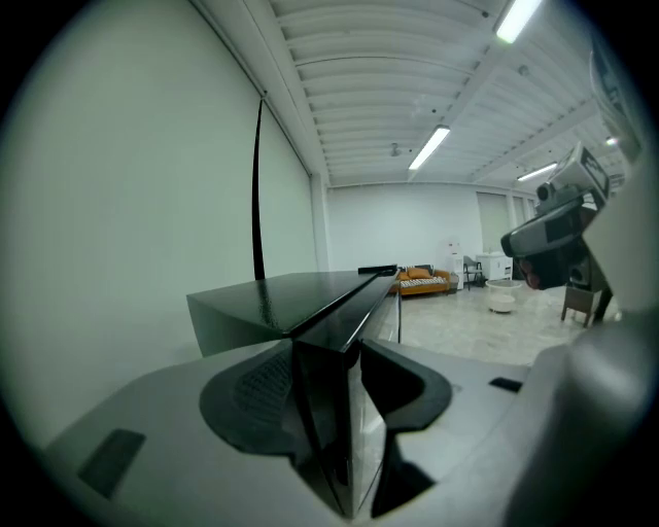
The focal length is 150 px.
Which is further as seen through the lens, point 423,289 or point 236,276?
point 423,289

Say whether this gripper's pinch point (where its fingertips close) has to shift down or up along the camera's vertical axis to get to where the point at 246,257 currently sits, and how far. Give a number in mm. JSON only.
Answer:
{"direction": "up", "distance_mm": 92}

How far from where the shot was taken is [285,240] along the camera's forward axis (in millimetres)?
1469

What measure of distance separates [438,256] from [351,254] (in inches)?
89.58

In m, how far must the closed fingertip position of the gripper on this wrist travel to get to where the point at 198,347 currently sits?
0.73

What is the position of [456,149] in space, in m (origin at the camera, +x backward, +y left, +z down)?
(-2.147, -2.532, -2.275)

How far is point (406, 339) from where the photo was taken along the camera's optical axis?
175.6cm

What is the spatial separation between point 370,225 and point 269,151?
2.99 metres

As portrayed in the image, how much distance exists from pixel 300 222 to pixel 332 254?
57.88 inches

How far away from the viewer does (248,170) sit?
902 mm

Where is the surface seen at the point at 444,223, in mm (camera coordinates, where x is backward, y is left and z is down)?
(-3466, -3013, -1052)

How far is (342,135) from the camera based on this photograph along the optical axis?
6.703 ft

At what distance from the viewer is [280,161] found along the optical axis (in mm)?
1408

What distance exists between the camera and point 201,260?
564 mm

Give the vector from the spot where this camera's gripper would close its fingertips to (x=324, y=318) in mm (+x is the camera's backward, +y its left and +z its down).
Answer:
(-18, 12, -7)

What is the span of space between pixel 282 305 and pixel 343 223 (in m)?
3.80

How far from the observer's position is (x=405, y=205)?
140.59 inches

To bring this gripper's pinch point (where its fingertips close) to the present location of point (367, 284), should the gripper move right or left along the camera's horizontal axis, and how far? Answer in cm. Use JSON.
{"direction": "right", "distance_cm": 4.7}

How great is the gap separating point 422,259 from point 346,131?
3306 mm

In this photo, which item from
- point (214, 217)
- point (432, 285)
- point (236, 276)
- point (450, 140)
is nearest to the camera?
point (214, 217)

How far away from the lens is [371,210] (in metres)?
3.69

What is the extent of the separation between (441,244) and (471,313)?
2097mm

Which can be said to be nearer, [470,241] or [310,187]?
[310,187]

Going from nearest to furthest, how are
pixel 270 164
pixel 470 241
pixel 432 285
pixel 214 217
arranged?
pixel 214 217, pixel 270 164, pixel 432 285, pixel 470 241

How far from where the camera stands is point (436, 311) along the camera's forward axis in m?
2.37

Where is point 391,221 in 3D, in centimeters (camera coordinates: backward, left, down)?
(-364.2, -155.7, -105.0)

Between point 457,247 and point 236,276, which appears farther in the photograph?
point 457,247
